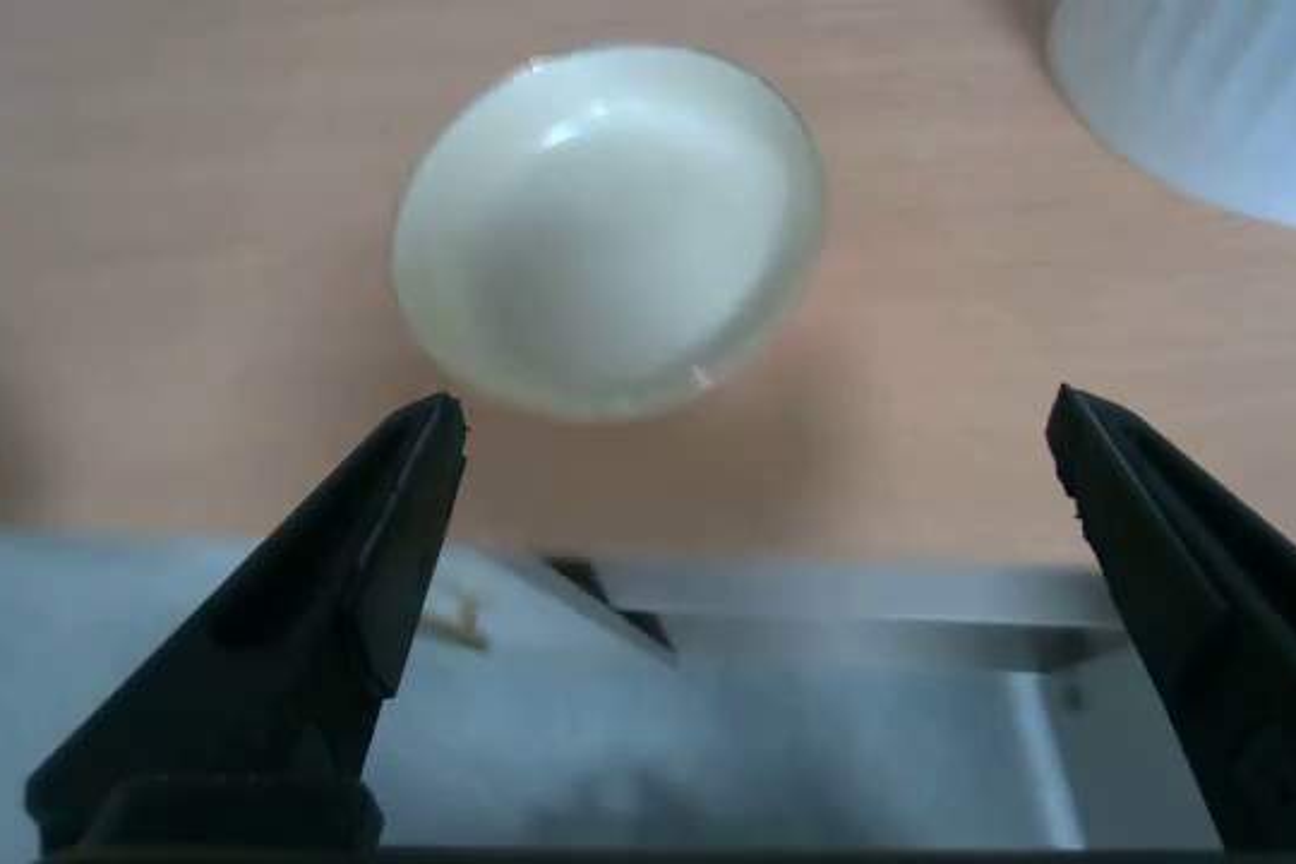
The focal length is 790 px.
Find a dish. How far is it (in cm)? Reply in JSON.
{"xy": [610, 229], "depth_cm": 28.0}
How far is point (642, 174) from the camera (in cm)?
28.4
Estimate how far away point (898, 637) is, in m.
0.79
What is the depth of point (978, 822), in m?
0.81
